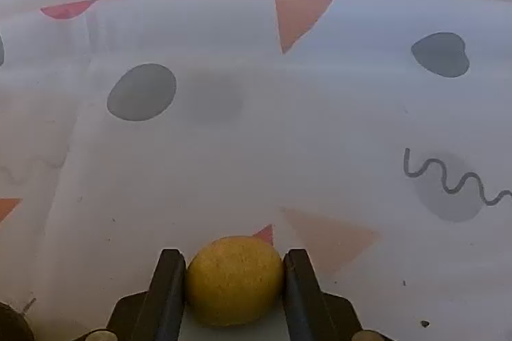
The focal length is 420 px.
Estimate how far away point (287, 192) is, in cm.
14.4
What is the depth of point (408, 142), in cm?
15.4
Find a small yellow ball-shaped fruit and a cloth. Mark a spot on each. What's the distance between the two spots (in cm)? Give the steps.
Small yellow ball-shaped fruit: pixel (235, 277), depth ~ 10.7 cm
Cloth: pixel (508, 142), depth ~ 15.1 cm
Gap in the image plane ~ 12.2 cm
Depth gap = 15.1 - 10.7 = 4.4 cm
Total distance = sqrt(gap in the image plane**2 + depth gap**2) = sqrt(12.2**2 + 4.4**2) = 13.0 cm
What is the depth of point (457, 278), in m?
0.119
